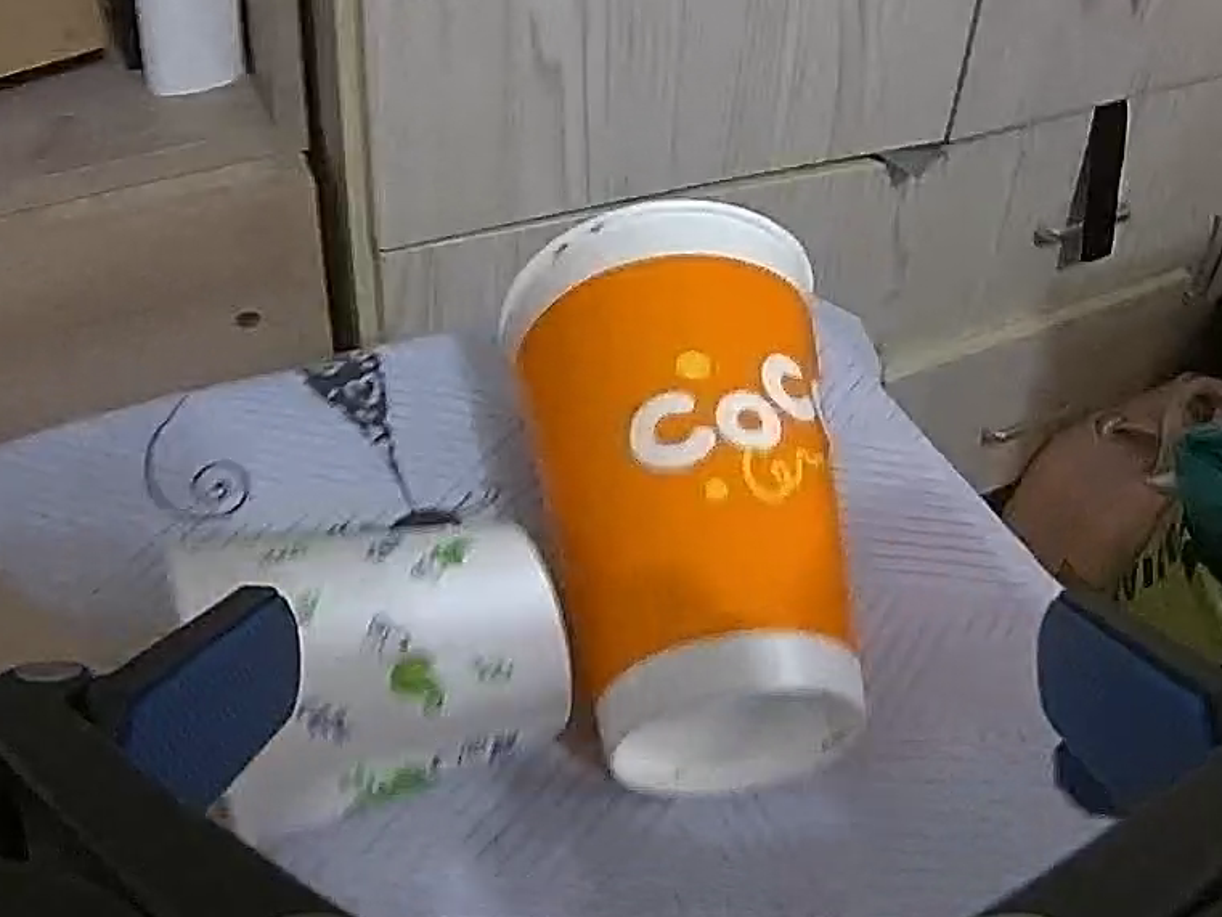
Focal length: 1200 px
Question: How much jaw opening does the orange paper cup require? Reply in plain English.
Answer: A gripper closing on the orange paper cup needs an opening of about 67 mm.

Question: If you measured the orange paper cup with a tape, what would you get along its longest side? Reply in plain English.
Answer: In real life, the orange paper cup is about 150 mm long.

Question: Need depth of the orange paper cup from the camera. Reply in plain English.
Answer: The distance between the lens and the orange paper cup is 292 mm.

